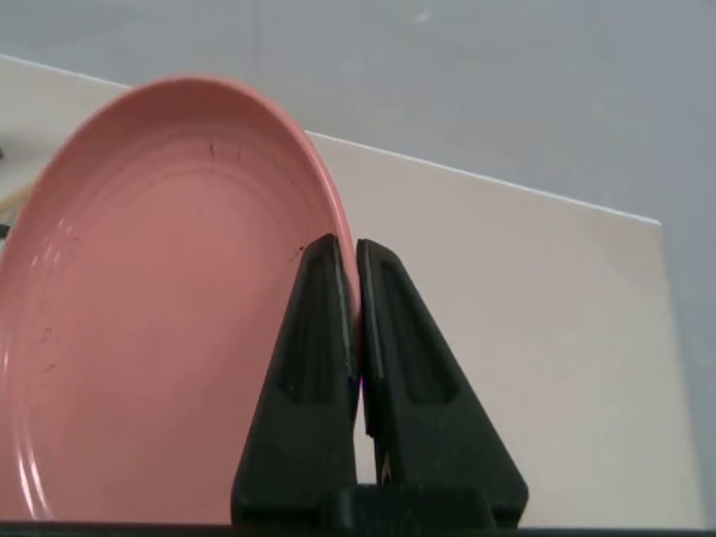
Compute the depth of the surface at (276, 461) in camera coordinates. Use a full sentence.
The surface at (276, 461) appears at a camera distance of 6.8 centimeters.
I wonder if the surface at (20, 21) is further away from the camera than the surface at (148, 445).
yes
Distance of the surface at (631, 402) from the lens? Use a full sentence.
The range from the camera to the surface at (631, 402) is 47.7 centimeters.
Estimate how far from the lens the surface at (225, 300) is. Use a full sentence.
The camera is separated from the surface at (225, 300) by 15.4 centimeters.
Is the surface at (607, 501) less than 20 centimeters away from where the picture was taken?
no
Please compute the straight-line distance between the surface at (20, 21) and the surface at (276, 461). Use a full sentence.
As the crow flies, the surface at (20, 21) to the surface at (276, 461) is 116.5 centimeters.
